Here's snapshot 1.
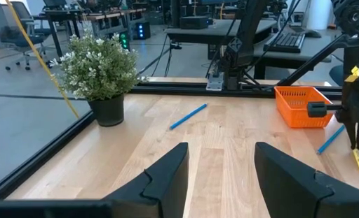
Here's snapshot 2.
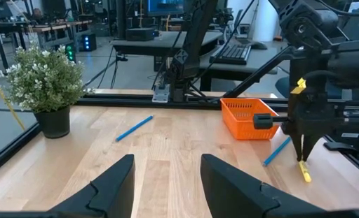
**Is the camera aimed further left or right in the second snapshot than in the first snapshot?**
Right

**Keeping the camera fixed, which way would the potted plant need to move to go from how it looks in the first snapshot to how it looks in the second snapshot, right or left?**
Left

